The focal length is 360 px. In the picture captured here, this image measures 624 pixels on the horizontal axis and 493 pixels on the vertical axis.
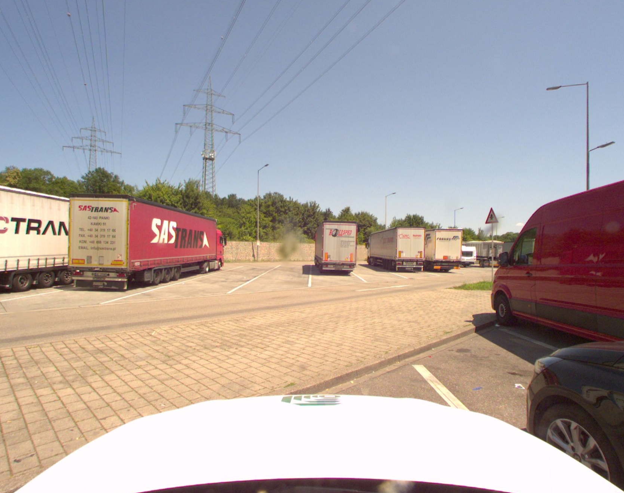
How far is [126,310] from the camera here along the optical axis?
10.5 metres

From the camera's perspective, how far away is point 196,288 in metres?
16.9

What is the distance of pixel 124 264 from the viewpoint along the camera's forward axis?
14.6m

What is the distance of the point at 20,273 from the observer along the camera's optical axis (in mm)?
14164

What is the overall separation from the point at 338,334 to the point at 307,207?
5589 centimetres

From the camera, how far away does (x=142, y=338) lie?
6.16 metres

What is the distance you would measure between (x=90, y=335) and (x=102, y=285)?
10116mm

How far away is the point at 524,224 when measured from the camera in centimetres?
736

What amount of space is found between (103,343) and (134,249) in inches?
421

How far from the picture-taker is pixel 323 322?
7687mm

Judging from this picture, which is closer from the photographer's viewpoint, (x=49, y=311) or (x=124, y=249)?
(x=49, y=311)

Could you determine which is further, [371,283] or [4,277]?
[371,283]

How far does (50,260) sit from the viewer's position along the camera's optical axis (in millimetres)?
15867

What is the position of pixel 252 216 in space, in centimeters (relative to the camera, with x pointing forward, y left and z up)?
(5184, 856, 414)

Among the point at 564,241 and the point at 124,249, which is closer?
the point at 564,241

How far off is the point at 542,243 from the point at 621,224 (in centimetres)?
186

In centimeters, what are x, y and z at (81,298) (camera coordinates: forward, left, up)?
(1310, 846, -190)

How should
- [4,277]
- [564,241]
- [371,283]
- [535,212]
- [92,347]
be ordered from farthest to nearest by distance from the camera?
[371,283] → [4,277] → [535,212] → [564,241] → [92,347]

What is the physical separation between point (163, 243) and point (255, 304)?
926cm

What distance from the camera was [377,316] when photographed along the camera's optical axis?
8533 mm

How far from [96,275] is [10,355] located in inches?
446

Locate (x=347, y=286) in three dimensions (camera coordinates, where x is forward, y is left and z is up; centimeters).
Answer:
(1866, -178, -205)

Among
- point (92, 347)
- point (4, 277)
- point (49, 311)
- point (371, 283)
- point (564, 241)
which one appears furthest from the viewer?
point (371, 283)
